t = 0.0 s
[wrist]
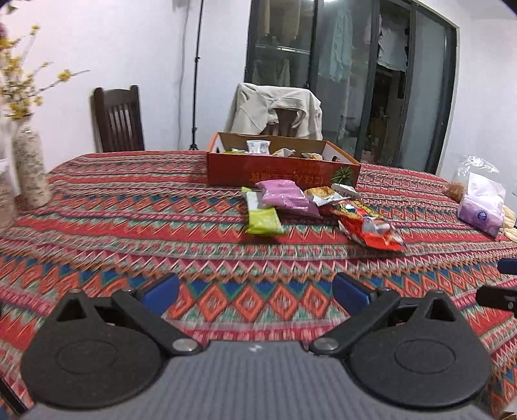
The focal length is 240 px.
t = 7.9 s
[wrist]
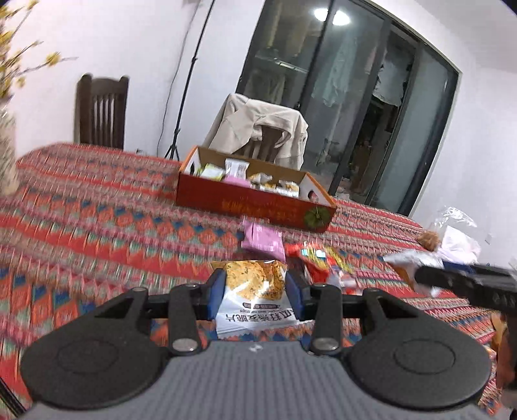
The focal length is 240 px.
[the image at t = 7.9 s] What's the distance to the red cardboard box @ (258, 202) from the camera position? about 46.2 centimetres
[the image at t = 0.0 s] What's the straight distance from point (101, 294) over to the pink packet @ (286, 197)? about 29.5 centimetres
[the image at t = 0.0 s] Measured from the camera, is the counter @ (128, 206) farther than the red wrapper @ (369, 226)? yes
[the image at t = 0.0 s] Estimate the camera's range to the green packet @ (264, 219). about 34.2 centimetres
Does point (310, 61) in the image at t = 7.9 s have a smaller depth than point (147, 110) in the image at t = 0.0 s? no
